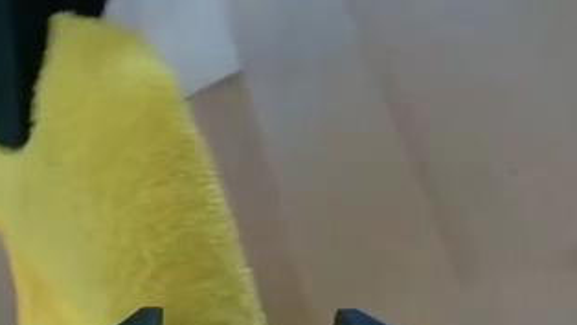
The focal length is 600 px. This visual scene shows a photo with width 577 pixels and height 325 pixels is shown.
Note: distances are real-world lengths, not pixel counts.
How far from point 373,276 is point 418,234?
19 mm

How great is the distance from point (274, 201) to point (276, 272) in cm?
2.8

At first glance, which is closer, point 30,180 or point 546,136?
point 30,180

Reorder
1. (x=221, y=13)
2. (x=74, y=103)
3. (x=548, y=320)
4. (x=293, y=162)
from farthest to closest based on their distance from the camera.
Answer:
(x=221, y=13)
(x=293, y=162)
(x=548, y=320)
(x=74, y=103)

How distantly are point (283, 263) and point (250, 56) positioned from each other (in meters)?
0.098

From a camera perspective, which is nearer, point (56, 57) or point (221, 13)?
point (56, 57)

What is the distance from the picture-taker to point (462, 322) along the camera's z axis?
17.8 cm

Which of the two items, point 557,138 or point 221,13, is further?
point 221,13

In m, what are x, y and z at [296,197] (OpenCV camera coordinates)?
(0.002, 0.013, 0.218)

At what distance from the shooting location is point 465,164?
0.665 ft

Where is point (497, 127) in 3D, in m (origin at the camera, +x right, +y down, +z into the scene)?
(0.066, -0.010, 0.205)

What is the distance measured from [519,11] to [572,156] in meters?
0.059

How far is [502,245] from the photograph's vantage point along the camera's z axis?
186 millimetres

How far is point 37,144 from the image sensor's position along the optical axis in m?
0.129

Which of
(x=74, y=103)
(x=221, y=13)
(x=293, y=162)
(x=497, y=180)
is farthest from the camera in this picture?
(x=221, y=13)

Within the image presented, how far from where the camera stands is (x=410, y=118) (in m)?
0.218

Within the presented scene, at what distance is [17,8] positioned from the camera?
0.400 feet

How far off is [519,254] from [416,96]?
0.067 meters

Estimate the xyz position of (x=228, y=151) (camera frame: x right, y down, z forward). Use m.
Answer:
(-0.025, -0.004, 0.240)

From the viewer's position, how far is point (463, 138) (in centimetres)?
20.7

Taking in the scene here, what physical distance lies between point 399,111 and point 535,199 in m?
0.055

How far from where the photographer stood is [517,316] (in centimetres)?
17.4

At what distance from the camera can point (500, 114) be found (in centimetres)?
20.7
